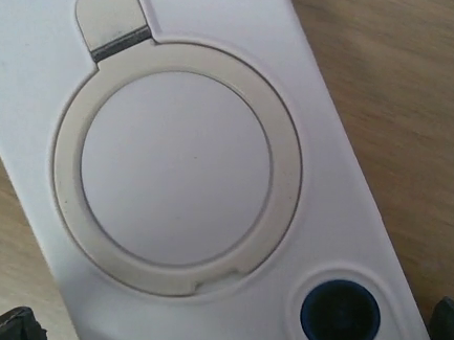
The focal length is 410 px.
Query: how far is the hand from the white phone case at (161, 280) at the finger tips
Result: 23 mm
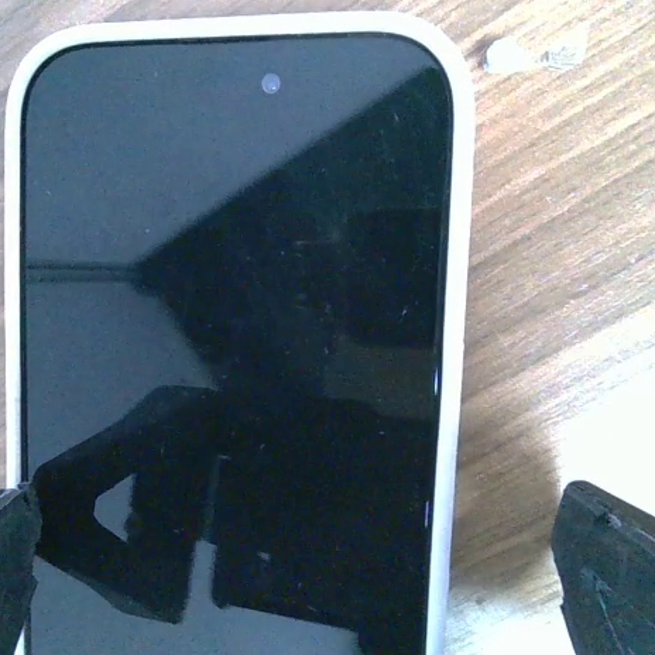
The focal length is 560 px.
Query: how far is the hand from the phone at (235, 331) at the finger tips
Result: 34 mm
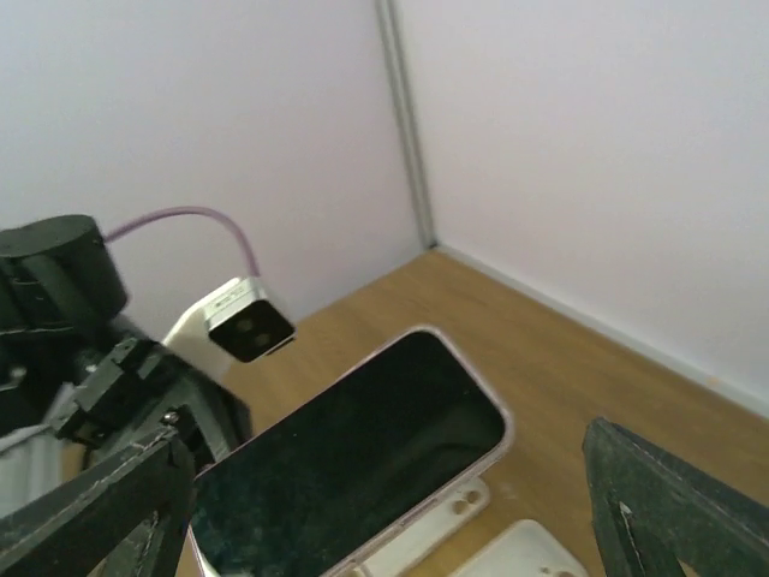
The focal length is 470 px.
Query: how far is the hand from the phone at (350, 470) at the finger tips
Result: 116 mm
